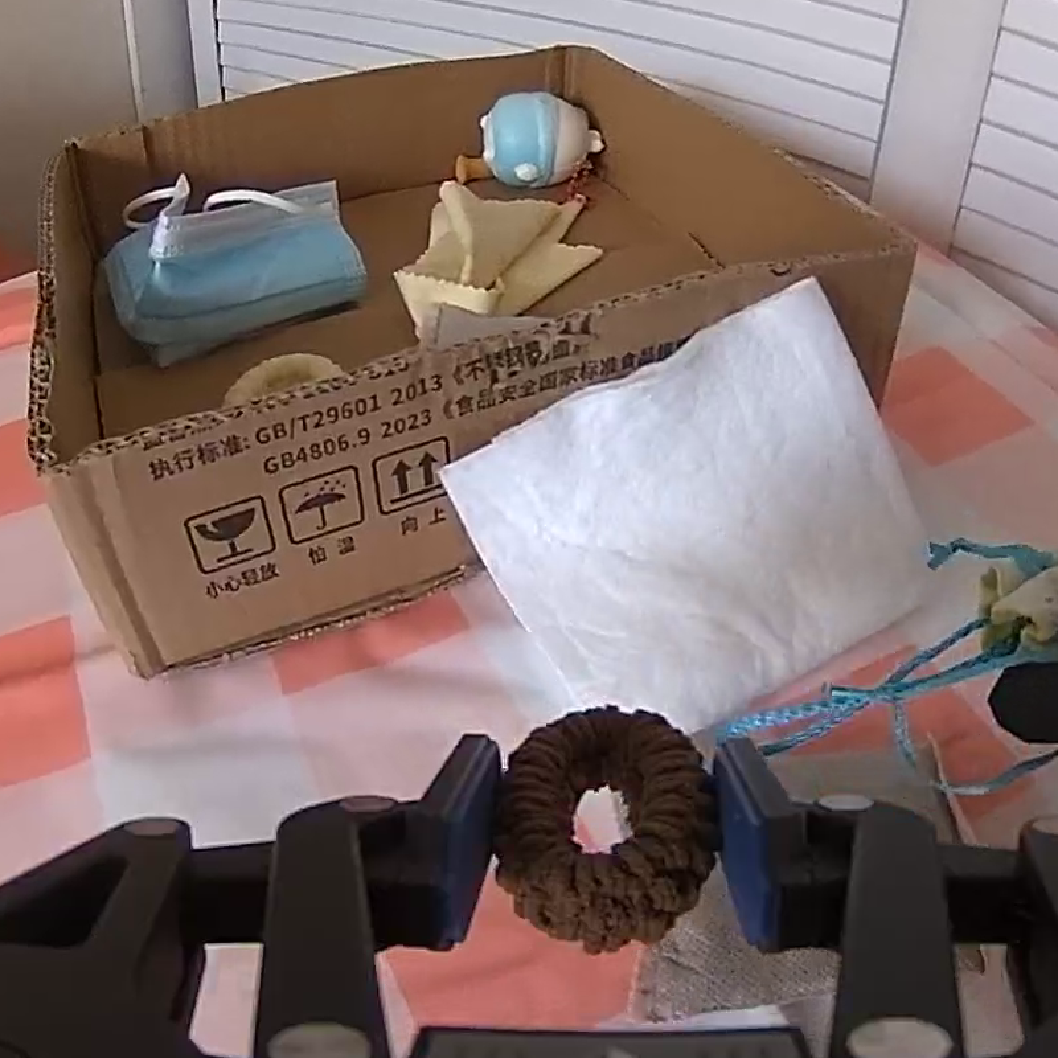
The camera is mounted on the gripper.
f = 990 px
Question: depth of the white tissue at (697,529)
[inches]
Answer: About 10.4 in

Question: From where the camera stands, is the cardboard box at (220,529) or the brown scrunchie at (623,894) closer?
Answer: The brown scrunchie

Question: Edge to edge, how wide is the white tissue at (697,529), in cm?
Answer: About 11.3 cm

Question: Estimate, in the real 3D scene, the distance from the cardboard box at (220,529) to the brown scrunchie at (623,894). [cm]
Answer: About 14.2 cm

